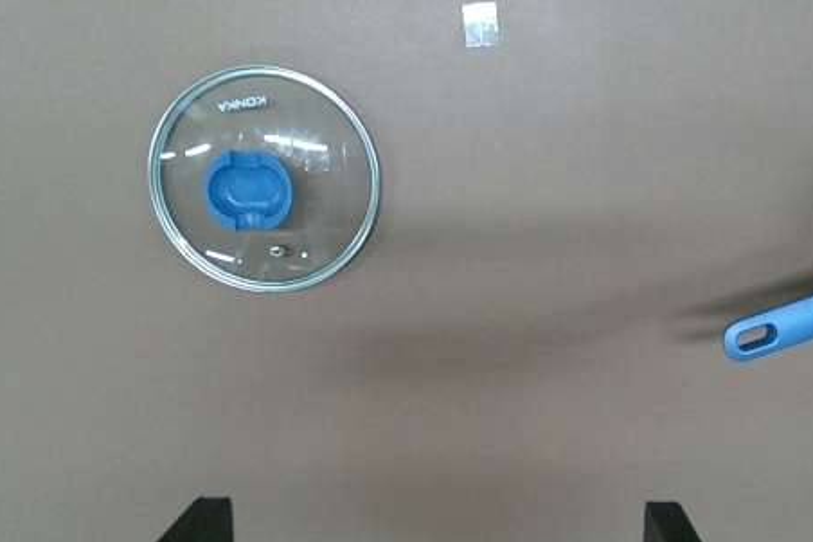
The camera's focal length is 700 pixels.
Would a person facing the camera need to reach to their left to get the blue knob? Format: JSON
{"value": "no"}
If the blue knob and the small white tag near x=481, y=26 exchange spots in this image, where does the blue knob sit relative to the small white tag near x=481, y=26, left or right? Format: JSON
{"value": "right"}
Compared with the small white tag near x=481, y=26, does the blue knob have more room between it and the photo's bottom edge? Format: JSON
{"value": "no"}
